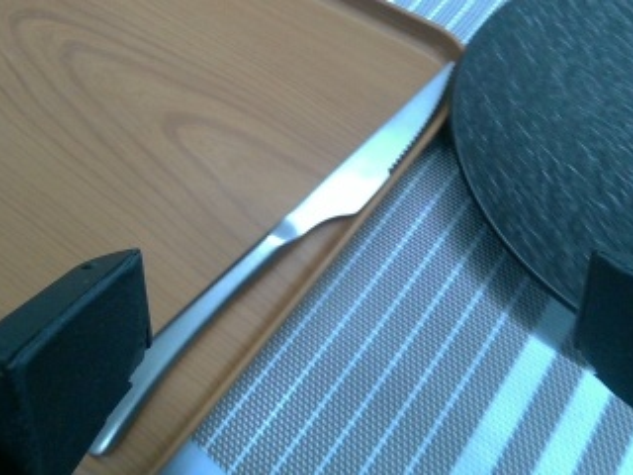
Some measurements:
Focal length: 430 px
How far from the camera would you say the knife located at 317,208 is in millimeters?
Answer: Around 193 millimeters.
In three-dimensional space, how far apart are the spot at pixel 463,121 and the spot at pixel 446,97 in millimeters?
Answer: It's about 29 millimeters.
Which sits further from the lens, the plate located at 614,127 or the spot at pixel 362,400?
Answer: The plate located at 614,127 is further.
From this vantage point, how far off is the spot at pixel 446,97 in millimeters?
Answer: Close to 212 millimeters.
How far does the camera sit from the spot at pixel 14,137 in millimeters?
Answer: Roughly 223 millimeters.
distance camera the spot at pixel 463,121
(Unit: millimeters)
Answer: Its depth is about 190 millimeters.
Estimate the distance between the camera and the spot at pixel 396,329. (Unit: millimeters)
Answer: I'd say 176 millimeters.
